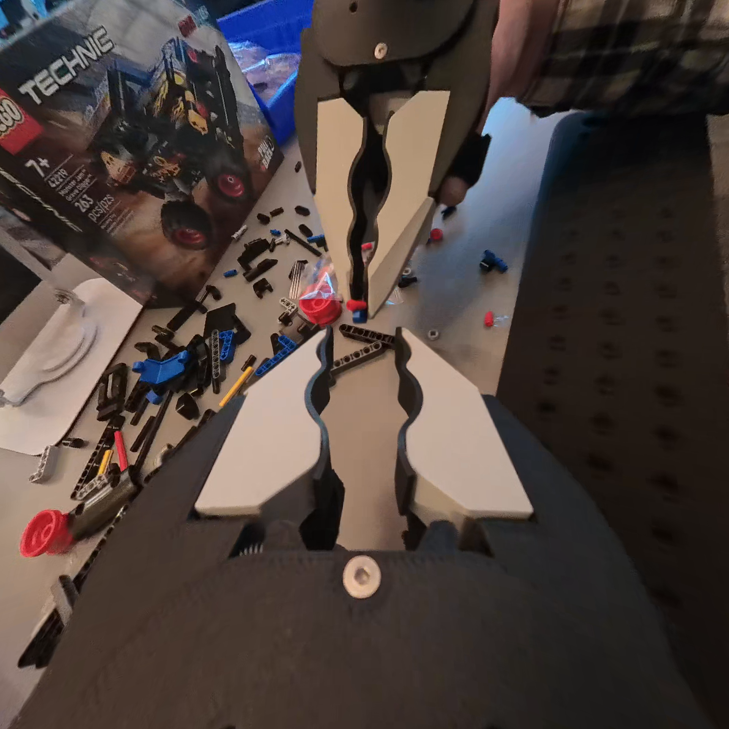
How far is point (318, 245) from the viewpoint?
31.0cm

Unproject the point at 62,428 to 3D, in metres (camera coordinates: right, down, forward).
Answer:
(-0.289, 0.062, 0.293)

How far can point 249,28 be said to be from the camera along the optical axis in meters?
0.501

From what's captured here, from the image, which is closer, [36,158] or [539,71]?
[539,71]

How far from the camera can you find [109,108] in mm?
244

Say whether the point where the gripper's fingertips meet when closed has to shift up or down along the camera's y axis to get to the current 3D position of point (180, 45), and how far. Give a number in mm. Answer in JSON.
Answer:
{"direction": "up", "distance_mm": 281}

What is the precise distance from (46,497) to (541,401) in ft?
1.286

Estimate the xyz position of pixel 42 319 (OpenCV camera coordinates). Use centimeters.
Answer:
(-44.0, -6.2, 41.8)

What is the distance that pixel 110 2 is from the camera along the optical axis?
23.5 cm

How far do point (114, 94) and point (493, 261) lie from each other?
329mm

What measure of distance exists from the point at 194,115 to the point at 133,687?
41.7 centimetres

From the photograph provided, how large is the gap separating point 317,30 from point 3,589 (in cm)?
41.9

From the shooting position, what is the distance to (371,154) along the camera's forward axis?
0.502ft

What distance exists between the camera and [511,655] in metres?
0.041

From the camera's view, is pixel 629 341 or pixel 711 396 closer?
pixel 711 396

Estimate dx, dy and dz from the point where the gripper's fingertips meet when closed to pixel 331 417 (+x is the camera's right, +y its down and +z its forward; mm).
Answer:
(-23, 53, 65)

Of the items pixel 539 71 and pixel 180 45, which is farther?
pixel 180 45

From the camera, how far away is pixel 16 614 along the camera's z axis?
218mm

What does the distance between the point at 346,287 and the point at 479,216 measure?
0.175 m

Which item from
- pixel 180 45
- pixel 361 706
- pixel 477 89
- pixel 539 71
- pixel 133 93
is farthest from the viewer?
pixel 180 45

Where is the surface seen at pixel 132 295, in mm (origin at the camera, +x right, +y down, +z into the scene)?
(-252, -75, 332)

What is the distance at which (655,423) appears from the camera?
14.2cm

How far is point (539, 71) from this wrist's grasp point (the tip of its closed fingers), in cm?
20.0

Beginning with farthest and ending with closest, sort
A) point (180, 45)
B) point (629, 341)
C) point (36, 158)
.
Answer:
1. point (180, 45)
2. point (36, 158)
3. point (629, 341)

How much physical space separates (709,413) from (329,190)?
0.674ft

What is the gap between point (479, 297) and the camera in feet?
0.743

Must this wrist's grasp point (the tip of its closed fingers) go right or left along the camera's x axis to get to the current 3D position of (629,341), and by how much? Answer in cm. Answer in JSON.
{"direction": "right", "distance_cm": 14.0}
